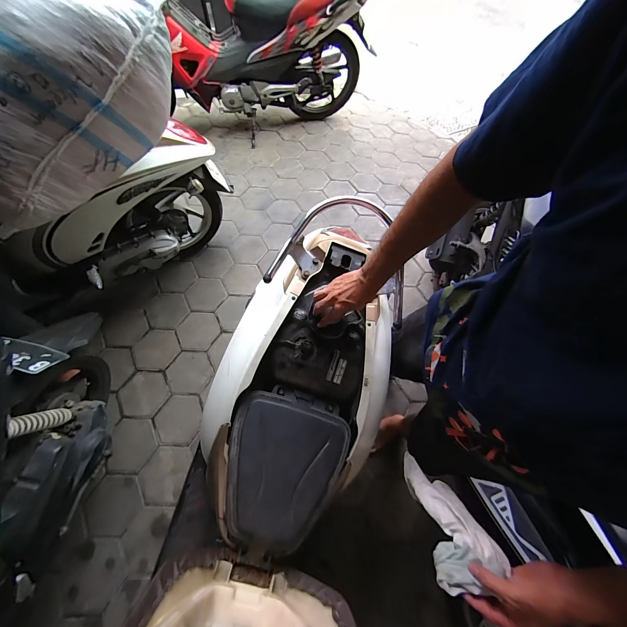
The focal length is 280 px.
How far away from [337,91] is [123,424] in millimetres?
2576

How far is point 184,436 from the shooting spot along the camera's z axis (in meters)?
1.179

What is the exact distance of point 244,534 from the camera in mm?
533

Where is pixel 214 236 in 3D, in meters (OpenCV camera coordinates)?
(-0.557, -0.433, 1.600)

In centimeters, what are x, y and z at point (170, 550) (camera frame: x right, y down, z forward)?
(-38.2, 63.6, 76.2)

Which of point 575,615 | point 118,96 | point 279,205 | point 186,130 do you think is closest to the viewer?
point 575,615

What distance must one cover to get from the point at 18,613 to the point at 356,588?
1.032 metres

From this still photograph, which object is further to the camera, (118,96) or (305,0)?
(305,0)

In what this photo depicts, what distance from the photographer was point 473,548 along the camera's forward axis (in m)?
0.444

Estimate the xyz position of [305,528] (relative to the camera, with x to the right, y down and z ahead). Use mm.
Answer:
(-15, 416, 551)

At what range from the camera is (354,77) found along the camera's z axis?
216.2cm

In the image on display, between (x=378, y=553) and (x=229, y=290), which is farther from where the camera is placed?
(x=229, y=290)

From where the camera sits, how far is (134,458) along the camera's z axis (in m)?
1.128

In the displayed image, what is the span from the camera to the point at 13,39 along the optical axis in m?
0.515

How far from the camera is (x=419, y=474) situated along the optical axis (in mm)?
689

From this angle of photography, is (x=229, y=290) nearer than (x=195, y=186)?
No

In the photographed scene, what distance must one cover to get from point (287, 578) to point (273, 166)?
2.093 m

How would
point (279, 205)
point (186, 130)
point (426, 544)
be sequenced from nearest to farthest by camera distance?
point (426, 544), point (186, 130), point (279, 205)

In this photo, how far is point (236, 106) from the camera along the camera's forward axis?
1887mm

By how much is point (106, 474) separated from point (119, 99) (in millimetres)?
1263

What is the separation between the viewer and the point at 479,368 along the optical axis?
0.377m

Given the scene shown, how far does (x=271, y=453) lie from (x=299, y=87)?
2.183 metres

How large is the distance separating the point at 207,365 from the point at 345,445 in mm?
884
